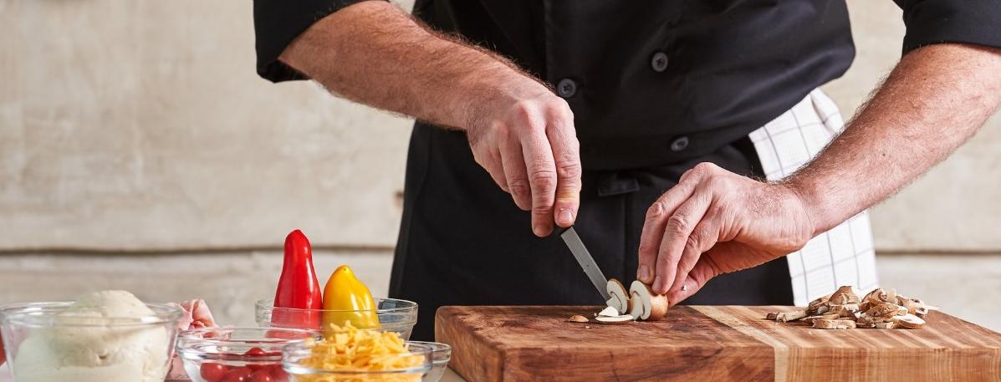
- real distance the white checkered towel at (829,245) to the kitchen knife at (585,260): 36 centimeters
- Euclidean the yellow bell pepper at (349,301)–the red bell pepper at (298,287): 6 centimeters
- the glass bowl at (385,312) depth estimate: 138 centimeters
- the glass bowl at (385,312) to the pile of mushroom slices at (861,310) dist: 46 centimeters
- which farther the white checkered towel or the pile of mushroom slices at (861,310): the white checkered towel
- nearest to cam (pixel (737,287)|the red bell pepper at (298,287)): the red bell pepper at (298,287)
